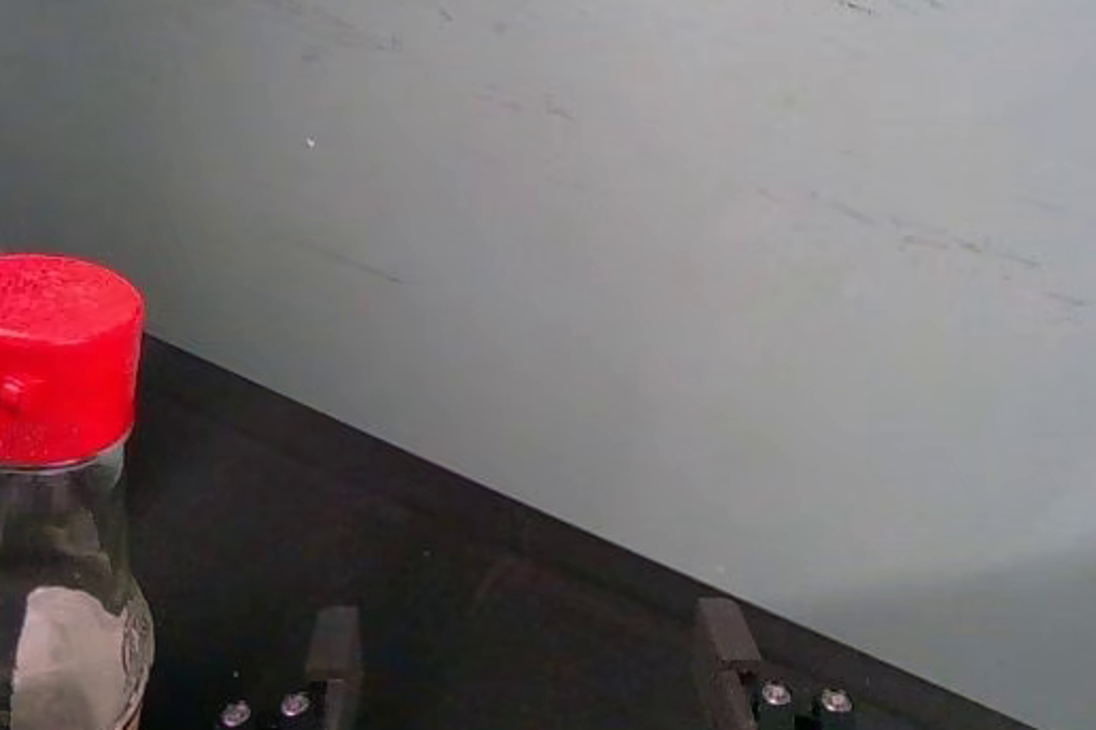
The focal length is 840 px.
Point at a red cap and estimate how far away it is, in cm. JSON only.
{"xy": [30, 353], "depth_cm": 12.7}
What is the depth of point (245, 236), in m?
0.758
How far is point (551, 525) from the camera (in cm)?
40.2
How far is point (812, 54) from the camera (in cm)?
57.2
